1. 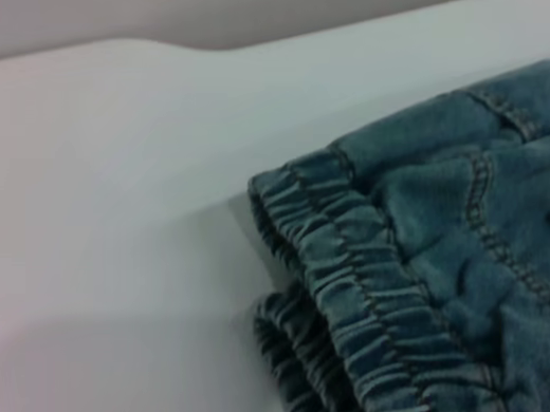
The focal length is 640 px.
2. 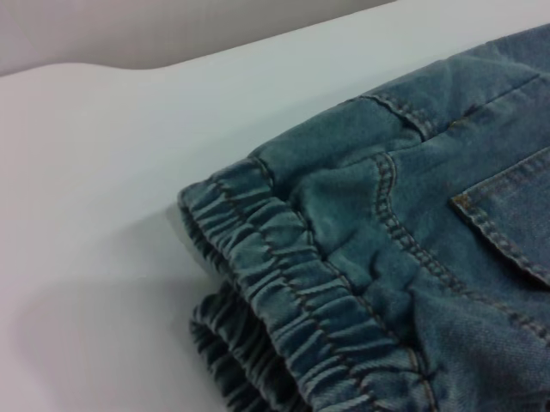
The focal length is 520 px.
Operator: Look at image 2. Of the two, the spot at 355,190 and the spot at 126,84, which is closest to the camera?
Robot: The spot at 355,190 is nearer.
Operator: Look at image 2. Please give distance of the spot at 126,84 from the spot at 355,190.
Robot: I get 15.3cm.
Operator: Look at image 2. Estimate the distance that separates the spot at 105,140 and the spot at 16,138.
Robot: Roughly 4.3cm.
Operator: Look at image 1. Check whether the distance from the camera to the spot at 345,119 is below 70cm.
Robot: yes
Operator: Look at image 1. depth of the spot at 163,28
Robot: Looks like 34.4cm.
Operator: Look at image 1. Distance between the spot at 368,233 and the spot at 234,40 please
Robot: Close to 18.6cm.
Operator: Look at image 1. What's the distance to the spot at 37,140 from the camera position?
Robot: Its depth is about 28.6cm.
